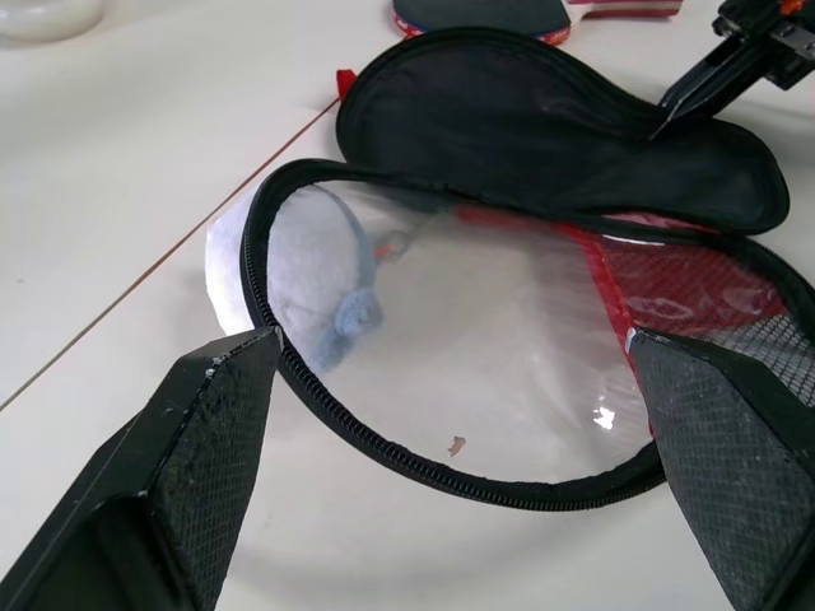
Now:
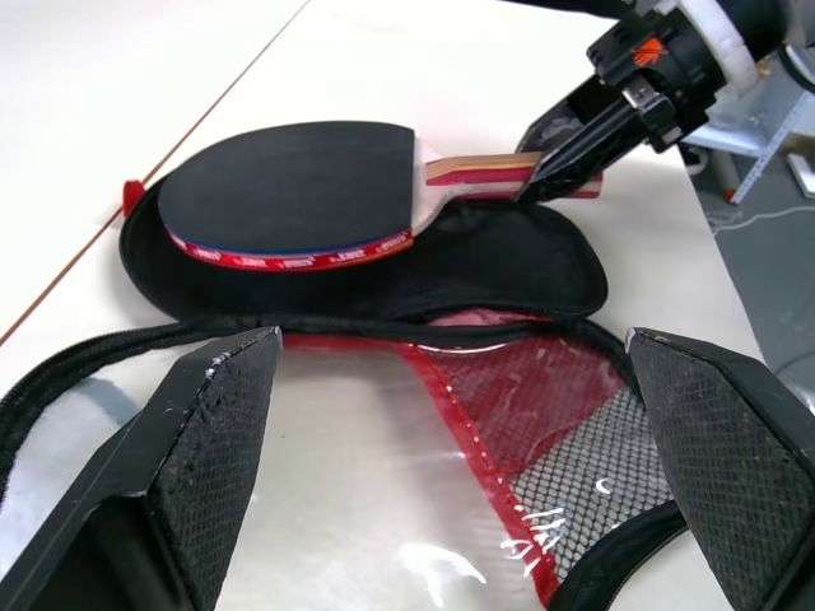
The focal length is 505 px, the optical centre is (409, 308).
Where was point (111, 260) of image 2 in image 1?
[328, 132]
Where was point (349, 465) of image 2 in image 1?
[506, 316]
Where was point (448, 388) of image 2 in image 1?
[608, 270]
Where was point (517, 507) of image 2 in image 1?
hidden
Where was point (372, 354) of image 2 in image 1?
[539, 234]
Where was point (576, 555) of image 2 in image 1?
hidden
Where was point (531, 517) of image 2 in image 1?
hidden
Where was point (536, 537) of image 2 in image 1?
hidden
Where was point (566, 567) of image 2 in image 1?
hidden
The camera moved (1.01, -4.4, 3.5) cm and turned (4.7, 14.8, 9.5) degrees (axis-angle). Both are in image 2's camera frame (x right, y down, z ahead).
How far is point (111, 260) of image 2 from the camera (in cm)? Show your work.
Match in image 1: (328, 132)
Lens distortion: small
Corrected for the turn = (328, 132) rotated by (-4.7, -14.8, -9.5) degrees = (162, 192)
Parallax in y = 192 - 260 = -68 px
Pixels from centre = 192 - 308 = -116 px
Depth = (focal length × move down - pixels from centre × move ahead) / parallax = (505 × (-4.4) - (-116) × 3.5) / (-68) = (-2222 - (-406)) / (-68) = -1816 / (-68) = 26.7 cm
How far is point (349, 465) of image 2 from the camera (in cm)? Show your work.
Match in image 1: (506, 316)
Lens distortion: small
Corrected for the turn = (506, 316) rotated by (-4.7, -14.8, -9.5) degrees = (378, 352)
Parallax in y = 352 - 465 = -113 px
Pixels from centre = 352 - 308 = 44 px
Depth = (focal length × move down - pixels from centre × move ahead) / parallax = (505 × (-4.4) - 44 × 3.5) / (-113) = (-2222 - 154) / (-113) = -2376 / (-113) = 21.0 cm
